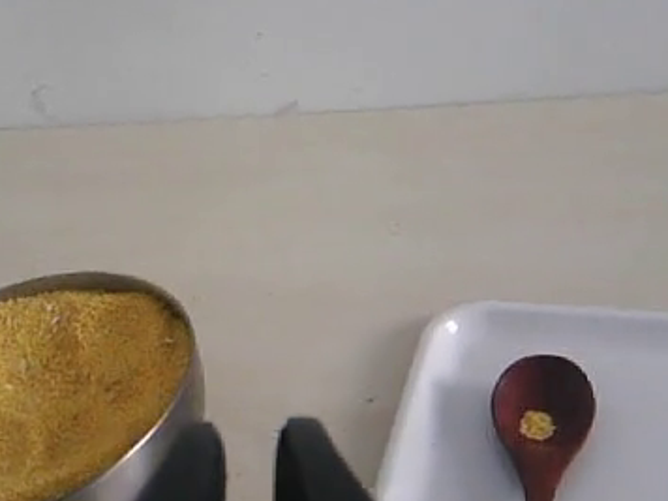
### Which sits in front relative to the camera, the spot at (603, 162) or the spot at (348, 447)?
the spot at (348, 447)

### distance the spot at (603, 162) and the spot at (303, 314)
22.4 cm

### Depth to the spot at (436, 378), please.
43.7 cm

### depth of the spot at (481, 383)
43.4 cm

### How far does the camera sit from the spot at (303, 314)?
49.8 cm

### Of the spot at (657, 426) and the spot at (528, 233), which one is farther from the camera?
the spot at (528, 233)

